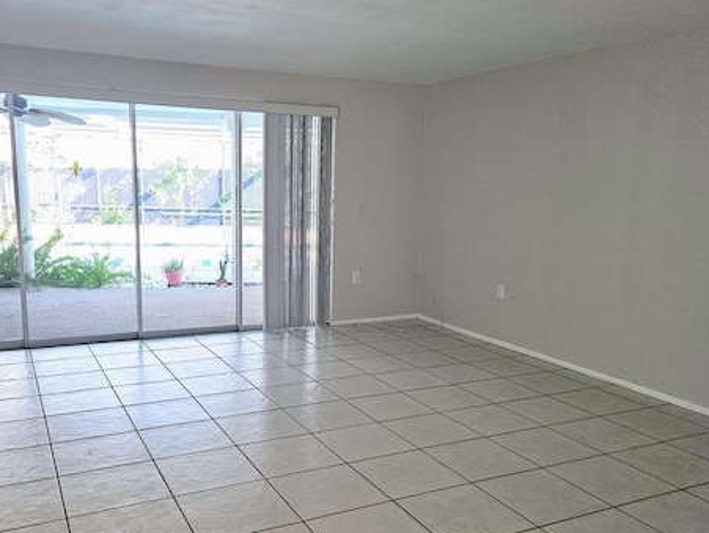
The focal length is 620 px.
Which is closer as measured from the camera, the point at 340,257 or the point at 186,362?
the point at 186,362

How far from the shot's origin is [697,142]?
12.1ft

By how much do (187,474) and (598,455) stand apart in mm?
2006

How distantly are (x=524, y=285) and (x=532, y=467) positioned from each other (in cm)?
230

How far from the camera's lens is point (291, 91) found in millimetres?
5464

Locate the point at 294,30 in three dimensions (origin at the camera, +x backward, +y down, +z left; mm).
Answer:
(-3907, -1457, 373)

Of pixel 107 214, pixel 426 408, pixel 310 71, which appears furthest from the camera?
pixel 107 214

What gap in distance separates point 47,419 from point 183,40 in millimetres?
2557

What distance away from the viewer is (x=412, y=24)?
370 cm

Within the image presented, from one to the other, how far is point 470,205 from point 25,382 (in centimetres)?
379

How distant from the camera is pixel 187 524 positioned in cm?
231

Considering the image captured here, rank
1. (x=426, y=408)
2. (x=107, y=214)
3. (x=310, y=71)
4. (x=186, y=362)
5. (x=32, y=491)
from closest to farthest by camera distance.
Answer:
(x=32, y=491), (x=426, y=408), (x=186, y=362), (x=310, y=71), (x=107, y=214)

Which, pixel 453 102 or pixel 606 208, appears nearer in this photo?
pixel 606 208

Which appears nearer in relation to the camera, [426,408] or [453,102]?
[426,408]

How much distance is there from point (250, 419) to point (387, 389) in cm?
102

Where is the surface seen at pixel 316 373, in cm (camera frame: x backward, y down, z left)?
(-433, 76, 27)

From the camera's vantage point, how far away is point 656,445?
3.21 metres

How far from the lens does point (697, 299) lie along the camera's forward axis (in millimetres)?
3692

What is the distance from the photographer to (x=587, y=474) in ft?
9.36

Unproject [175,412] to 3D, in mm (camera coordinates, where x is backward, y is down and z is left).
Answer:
(-3466, 841, 1030)

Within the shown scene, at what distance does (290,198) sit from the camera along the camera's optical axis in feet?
18.2

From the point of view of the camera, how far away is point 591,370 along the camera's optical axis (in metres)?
4.43

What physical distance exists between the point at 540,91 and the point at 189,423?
3.50 meters
